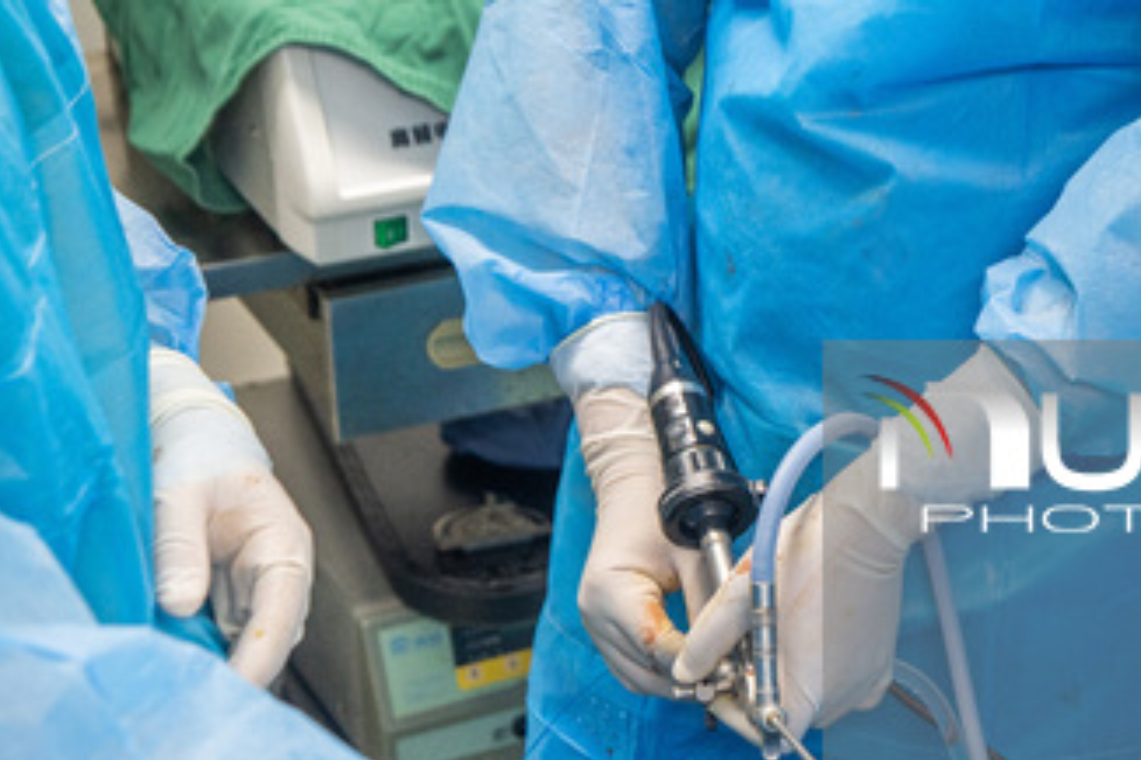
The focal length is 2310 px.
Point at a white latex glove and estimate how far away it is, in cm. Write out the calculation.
Pixel: (852, 562)
Endpoints: (733, 726), (999, 358)
Apparent size = sqrt((999 - 733)^2 + (726 - 358)^2) = 454 px
Physical size: about 20.0 cm
Distance = focal length * physical size / apparent size = 2310 * 20.0 / 454 = 101.8 cm
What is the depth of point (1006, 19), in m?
0.954
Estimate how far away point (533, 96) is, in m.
1.076
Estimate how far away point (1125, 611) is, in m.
1.065
